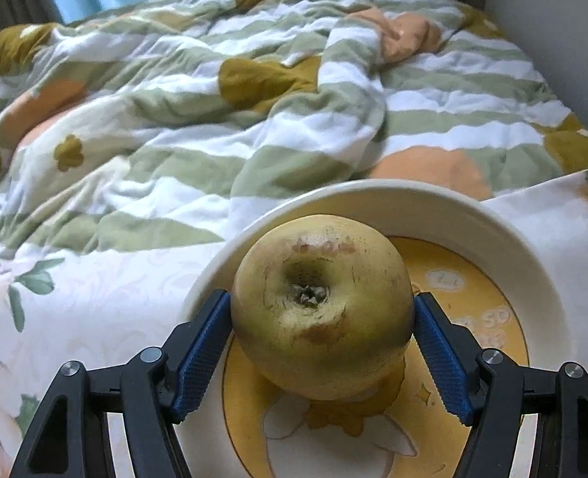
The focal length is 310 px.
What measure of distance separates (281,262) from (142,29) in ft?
2.32

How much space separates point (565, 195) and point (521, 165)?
197mm

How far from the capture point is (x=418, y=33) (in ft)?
1.72

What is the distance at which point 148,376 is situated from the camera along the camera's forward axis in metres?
0.07

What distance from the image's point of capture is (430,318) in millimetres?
94

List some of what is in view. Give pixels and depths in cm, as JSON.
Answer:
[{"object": "plate", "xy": [513, 239], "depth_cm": 12.8}, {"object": "pear", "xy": [323, 303], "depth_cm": 9.0}]

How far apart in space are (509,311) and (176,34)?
2.416 ft

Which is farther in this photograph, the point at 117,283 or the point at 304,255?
the point at 117,283

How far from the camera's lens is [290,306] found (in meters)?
0.09

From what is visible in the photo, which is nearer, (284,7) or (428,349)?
(428,349)

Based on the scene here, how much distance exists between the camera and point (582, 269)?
149 mm

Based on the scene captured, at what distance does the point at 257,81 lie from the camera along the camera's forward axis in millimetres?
439

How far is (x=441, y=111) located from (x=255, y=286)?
1.725ft

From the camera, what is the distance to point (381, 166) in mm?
387

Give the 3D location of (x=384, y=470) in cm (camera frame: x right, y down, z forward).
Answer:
(4.0, 11.5, 11.3)

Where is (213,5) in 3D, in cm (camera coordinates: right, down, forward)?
(-23.1, -59.9, 60.7)

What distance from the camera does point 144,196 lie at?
40.0 cm

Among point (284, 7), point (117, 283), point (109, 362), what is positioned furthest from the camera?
point (284, 7)
